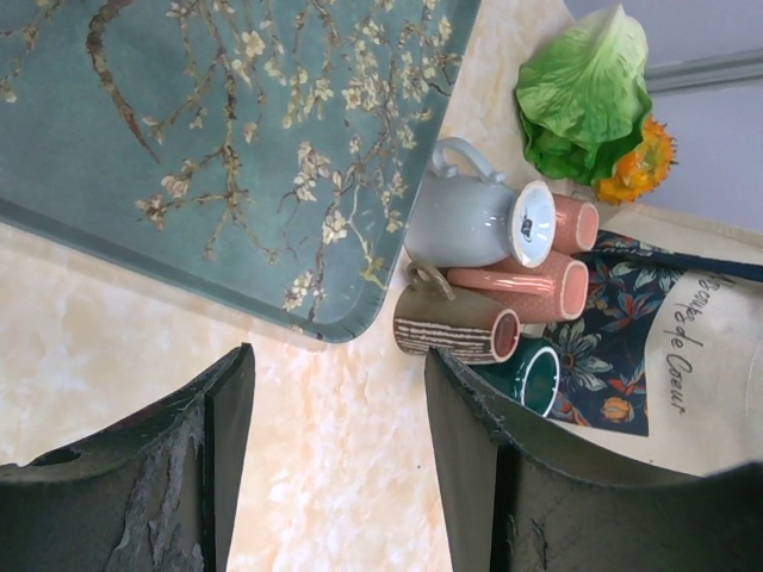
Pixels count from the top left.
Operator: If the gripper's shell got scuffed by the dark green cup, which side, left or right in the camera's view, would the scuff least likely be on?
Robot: left
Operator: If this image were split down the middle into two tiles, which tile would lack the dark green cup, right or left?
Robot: left
